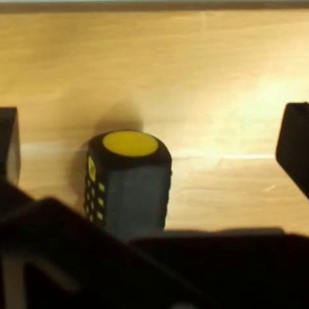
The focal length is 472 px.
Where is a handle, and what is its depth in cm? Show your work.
Position in the image: (134, 192)
Endpoints: (85, 181), (170, 188)
Size in the image = √((170 − 85)² + (188 − 181)²) = 85 px
Real size ≈ 3.3 cm
Distance = focal length × real size / size in the image = 472 × 3.3 / 85 = 18.3 cm
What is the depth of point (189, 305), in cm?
7.1
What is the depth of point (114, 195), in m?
0.17
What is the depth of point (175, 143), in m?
0.20
